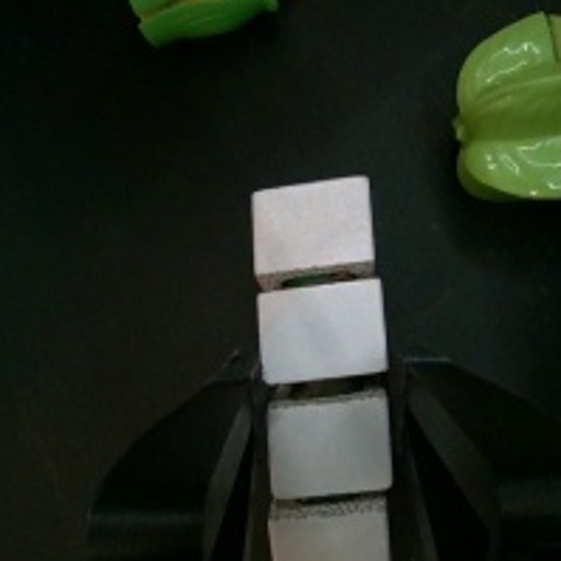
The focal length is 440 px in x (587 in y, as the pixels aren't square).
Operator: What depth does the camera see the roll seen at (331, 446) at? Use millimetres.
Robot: 121 millimetres
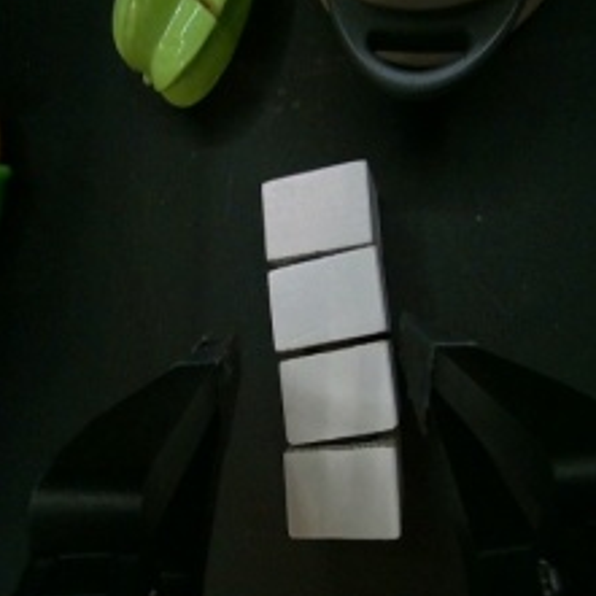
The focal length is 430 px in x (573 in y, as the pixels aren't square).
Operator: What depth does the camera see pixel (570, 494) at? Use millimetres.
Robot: 70 millimetres
